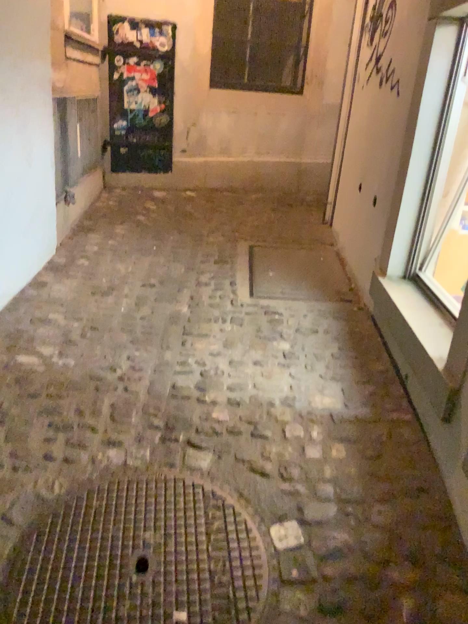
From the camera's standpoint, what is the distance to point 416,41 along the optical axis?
8.06ft

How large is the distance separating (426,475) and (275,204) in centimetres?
363

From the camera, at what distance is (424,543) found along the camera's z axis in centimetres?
148

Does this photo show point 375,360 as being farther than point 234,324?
No

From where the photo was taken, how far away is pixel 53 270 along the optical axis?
3.05m

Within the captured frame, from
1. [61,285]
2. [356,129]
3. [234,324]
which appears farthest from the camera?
[356,129]

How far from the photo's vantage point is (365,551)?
146 centimetres

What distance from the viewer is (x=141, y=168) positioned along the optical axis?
15.6 feet

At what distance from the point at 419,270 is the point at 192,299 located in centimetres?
121

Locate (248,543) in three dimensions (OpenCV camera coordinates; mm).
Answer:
(45, 688, 1486)

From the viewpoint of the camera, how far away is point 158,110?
465 cm

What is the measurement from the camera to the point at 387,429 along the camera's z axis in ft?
6.39

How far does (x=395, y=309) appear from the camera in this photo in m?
2.27

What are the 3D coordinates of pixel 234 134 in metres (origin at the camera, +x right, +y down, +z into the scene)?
(0.01, -1.66, 5.00)

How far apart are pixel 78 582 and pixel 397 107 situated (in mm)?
2473

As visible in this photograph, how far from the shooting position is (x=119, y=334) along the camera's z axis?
2506 millimetres

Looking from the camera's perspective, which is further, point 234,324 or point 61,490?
point 234,324

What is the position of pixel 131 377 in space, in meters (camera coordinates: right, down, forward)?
(-0.43, 0.31, 2.19)

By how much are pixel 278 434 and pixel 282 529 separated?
423mm

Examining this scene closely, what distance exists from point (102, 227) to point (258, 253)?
1.22m

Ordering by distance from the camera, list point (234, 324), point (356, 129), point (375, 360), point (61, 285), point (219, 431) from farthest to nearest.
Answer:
point (356, 129) → point (61, 285) → point (234, 324) → point (375, 360) → point (219, 431)

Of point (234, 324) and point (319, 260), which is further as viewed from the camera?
point (319, 260)

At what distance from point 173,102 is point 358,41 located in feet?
5.80
